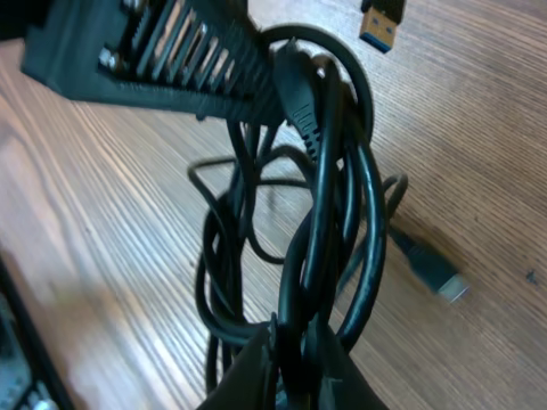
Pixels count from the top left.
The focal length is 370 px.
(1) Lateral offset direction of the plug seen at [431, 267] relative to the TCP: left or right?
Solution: Right.
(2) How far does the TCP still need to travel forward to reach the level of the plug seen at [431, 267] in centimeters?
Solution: Approx. 12.6 cm.
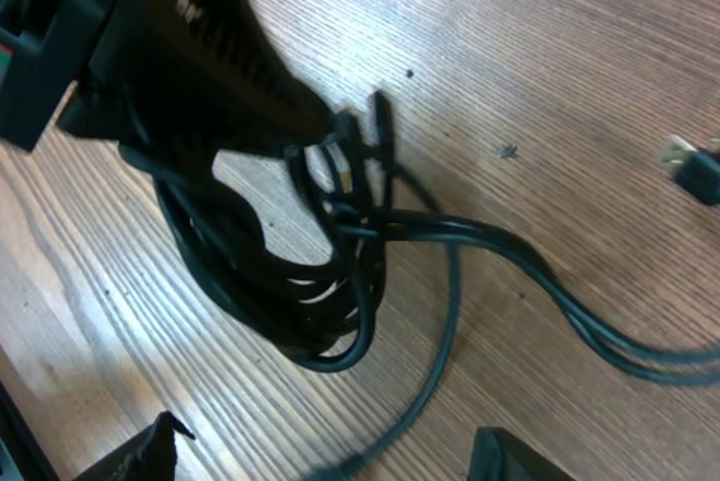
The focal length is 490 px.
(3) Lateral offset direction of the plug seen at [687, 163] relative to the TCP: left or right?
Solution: Right.
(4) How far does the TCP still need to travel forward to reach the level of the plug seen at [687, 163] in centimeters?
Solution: Approx. 14.8 cm.
